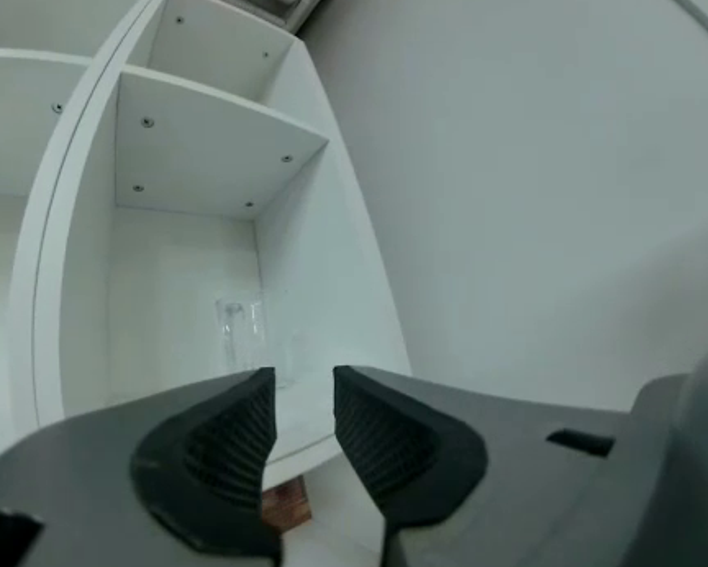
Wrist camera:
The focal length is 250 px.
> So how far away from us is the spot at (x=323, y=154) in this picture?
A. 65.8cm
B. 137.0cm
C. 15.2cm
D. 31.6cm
D. 31.6cm
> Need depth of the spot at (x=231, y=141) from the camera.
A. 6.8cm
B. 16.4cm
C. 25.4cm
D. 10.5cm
C. 25.4cm
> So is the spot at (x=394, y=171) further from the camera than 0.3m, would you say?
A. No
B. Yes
B. Yes
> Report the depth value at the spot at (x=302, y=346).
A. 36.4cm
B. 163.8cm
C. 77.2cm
A. 36.4cm
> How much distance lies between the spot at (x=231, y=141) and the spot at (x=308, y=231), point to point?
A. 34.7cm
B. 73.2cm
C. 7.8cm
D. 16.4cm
D. 16.4cm
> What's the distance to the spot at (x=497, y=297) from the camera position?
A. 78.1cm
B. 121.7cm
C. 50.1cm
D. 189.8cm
C. 50.1cm
